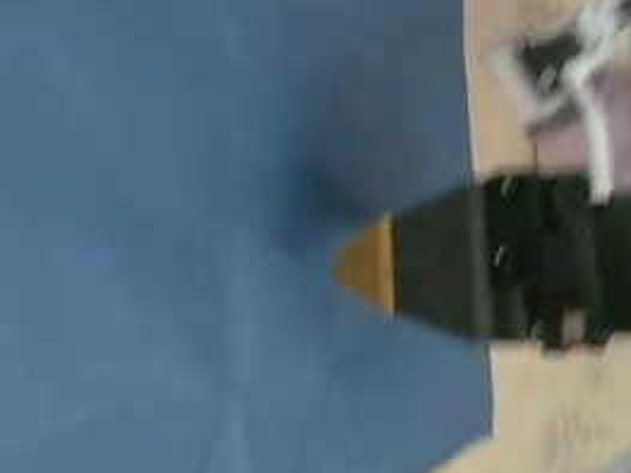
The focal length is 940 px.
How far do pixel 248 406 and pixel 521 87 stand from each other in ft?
0.546

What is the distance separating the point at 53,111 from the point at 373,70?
0.197 meters

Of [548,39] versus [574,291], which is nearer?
[574,291]

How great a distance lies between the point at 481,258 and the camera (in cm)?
34.7

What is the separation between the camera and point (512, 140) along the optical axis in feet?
1.885

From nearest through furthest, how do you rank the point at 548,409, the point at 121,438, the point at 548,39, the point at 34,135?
the point at 34,135, the point at 121,438, the point at 548,39, the point at 548,409

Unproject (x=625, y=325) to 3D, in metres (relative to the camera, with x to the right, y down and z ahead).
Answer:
(0.111, 0.031, 0.359)

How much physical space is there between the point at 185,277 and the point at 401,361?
157mm

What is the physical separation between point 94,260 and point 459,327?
0.133m

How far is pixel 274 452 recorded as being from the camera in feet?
1.265

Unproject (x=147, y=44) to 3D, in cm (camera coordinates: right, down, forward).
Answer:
(-6.0, -6.8, 32.6)

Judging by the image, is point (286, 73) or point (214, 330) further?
point (286, 73)

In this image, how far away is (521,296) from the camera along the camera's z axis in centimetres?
35.1

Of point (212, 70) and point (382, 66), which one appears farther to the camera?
point (382, 66)

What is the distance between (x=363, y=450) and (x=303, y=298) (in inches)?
3.23

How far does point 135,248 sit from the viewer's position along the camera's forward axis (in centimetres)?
32.2

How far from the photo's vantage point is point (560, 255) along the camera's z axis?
0.344 metres

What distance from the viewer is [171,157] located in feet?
1.104

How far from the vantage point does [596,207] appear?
1.181 ft

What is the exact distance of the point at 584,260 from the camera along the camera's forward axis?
343mm

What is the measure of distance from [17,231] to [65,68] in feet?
0.183

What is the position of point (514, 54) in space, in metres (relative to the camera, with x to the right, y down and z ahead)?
(0.081, -0.074, 0.384)

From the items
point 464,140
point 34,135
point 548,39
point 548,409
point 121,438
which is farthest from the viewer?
point 548,409
